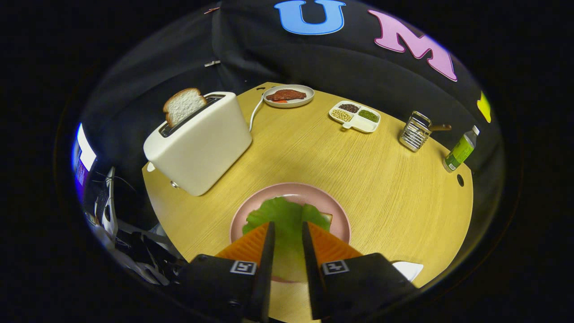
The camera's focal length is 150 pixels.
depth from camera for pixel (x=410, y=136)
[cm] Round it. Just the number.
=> 31
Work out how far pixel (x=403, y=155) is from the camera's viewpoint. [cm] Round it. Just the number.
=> 32
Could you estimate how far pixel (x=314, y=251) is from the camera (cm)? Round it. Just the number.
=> 9
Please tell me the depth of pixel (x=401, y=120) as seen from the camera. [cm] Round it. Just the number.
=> 45
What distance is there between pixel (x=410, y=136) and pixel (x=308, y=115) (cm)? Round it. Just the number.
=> 33
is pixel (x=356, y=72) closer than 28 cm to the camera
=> no
